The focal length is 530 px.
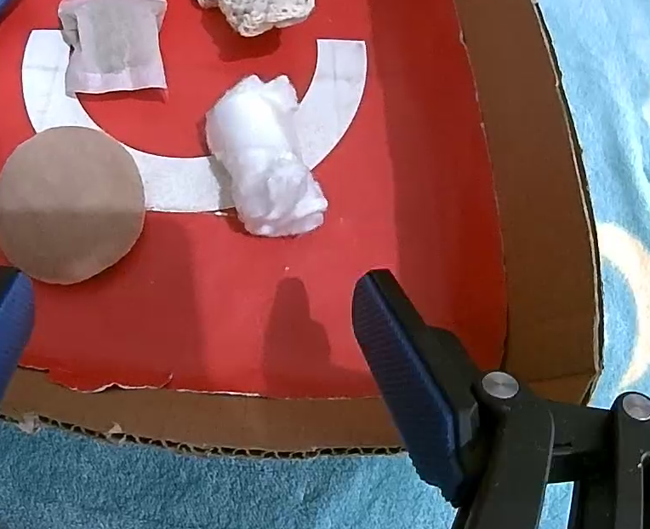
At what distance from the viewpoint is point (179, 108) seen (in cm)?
17.5

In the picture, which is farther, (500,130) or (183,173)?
(183,173)

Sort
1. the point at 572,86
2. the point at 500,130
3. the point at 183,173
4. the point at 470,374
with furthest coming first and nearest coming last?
the point at 572,86, the point at 183,173, the point at 500,130, the point at 470,374

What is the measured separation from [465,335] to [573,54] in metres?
0.148

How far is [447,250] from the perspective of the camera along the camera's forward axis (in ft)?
0.550

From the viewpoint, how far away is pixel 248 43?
0.188 meters

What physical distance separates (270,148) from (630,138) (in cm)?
16.7

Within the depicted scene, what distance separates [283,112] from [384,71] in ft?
0.183

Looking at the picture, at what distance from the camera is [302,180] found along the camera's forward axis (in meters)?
0.150

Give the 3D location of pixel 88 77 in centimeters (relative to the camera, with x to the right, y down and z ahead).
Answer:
(-8.2, -6.4, 16.1)

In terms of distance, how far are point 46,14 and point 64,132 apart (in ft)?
0.219

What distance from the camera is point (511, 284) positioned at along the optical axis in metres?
0.137

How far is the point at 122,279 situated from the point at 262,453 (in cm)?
7.6

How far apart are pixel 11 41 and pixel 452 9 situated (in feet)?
0.575

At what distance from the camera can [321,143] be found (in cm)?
18.0

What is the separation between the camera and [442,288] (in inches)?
6.52

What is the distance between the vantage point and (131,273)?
157 millimetres

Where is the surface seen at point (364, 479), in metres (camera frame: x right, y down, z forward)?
(0.015, 0.067, 0.156)

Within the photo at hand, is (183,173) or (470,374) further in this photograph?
(183,173)

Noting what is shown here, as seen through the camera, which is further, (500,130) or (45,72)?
(45,72)

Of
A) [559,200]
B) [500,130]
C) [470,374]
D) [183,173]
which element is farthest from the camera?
[183,173]

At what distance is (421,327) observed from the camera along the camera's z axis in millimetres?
99

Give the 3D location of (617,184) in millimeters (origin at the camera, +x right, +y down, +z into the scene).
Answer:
(126, -25, 198)
